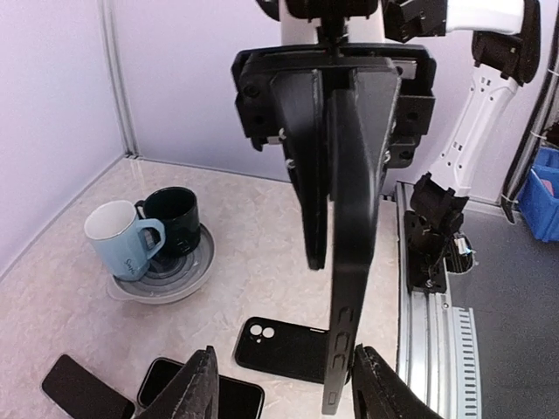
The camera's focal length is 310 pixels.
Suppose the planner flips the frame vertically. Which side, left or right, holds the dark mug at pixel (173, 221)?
left
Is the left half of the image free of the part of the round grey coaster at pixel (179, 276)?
no
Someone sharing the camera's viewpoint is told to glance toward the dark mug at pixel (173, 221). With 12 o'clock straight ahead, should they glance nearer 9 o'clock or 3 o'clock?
9 o'clock
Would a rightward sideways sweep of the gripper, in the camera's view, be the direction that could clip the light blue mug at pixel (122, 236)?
no
